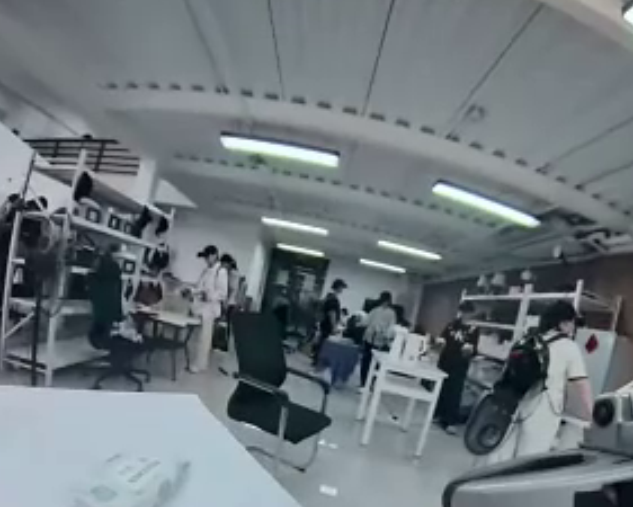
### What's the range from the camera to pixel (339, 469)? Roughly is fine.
2.1 m

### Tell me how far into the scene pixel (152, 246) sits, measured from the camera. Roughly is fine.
4.2 m

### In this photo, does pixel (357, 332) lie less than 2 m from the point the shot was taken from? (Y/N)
N

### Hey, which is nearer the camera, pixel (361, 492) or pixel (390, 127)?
Pixel (361, 492)

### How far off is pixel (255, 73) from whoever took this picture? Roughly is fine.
2.9 m

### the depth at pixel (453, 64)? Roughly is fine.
2.3 m

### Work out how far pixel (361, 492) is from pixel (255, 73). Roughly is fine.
3.4 m

